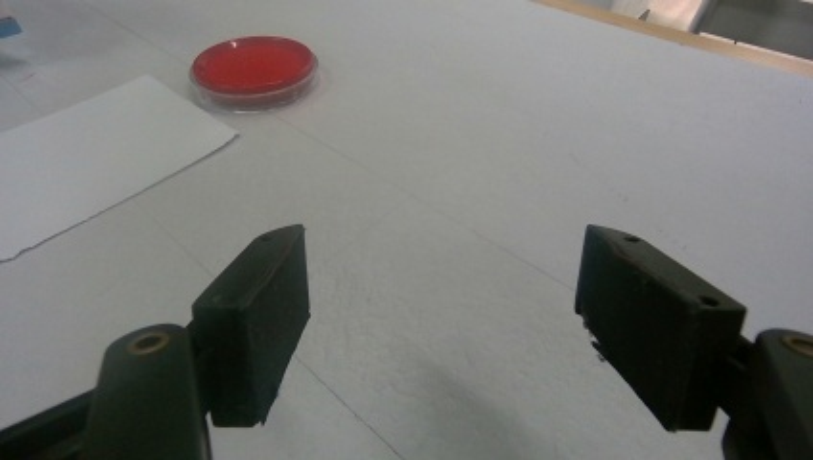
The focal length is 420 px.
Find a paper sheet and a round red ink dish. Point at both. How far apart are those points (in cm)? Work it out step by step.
Paper sheet: at (85, 158), depth ≈ 21.5 cm
Round red ink dish: at (252, 73), depth ≈ 25.8 cm
Difference in the image plane ≈ 9.3 cm
Depth difference = 25.8 − 21.5 = 4.3 cm
Straight-line distance = √(difference in the image plane² + depth difference²) = √(9.3² + 4.3²) = 10.2 cm
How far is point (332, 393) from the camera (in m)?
0.136
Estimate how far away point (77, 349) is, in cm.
14.4
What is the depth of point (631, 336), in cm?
8.0
